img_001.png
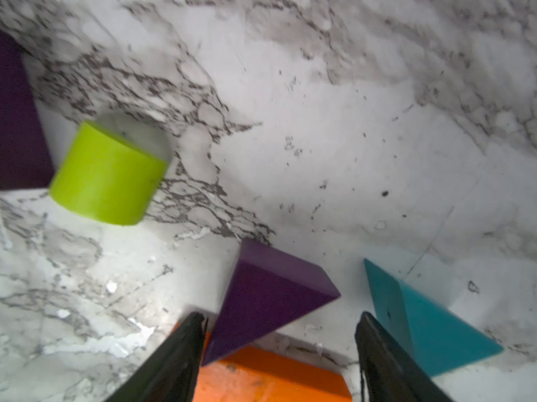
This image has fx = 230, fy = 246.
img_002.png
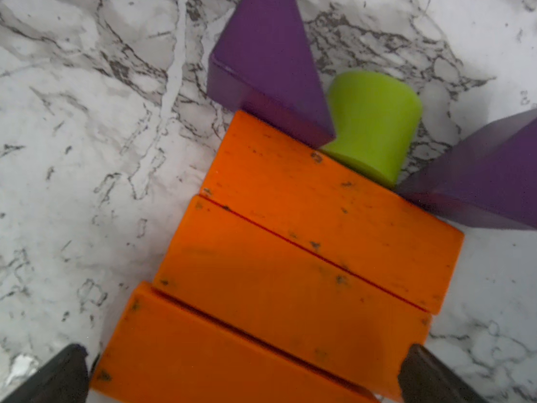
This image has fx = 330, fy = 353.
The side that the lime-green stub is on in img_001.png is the left.
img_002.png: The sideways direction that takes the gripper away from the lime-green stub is left.
